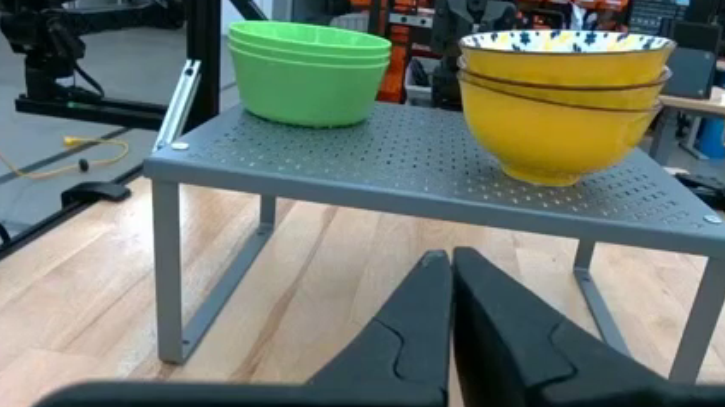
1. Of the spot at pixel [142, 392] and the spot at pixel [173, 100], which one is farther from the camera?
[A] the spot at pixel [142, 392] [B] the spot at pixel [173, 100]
B
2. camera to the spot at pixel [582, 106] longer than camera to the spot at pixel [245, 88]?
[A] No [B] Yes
A
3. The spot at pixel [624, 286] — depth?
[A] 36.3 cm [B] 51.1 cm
B
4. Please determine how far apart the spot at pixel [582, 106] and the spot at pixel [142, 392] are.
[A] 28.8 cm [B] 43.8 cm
A
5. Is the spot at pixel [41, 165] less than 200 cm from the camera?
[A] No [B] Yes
A
